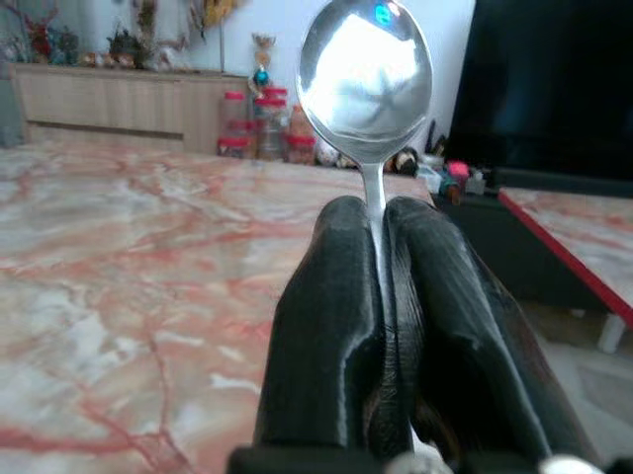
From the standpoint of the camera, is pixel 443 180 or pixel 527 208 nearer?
pixel 527 208

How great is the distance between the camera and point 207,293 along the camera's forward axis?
364 mm

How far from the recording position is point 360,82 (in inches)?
4.55

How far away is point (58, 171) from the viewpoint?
31.01 inches

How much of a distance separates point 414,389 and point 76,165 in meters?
0.967

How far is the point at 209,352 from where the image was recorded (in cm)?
28.6

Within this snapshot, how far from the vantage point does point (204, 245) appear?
0.468 m

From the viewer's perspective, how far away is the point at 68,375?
253 mm

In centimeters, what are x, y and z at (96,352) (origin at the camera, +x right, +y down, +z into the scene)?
(-15.4, 8.5, 27.6)

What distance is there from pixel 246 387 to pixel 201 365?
3.9cm

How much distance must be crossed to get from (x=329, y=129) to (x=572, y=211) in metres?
0.853

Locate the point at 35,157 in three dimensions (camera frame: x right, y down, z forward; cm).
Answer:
(-64.8, -17.1, 90.8)

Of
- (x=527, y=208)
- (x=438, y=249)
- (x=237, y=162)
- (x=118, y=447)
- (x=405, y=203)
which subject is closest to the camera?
(x=438, y=249)

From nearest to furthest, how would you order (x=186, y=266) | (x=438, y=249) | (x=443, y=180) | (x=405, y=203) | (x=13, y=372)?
(x=438, y=249) → (x=405, y=203) → (x=13, y=372) → (x=186, y=266) → (x=443, y=180)

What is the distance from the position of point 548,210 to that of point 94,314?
81.9cm

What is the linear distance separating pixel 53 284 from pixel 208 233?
0.182 metres

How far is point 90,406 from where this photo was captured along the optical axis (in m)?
0.231

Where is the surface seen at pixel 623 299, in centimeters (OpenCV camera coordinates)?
(32.8, 7.3, 41.5)

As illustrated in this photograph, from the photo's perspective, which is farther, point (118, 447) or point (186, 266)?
point (186, 266)

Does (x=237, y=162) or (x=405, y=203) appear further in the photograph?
(x=237, y=162)

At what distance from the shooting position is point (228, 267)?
41.8 cm

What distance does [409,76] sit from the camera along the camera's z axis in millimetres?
117

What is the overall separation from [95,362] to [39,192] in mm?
498
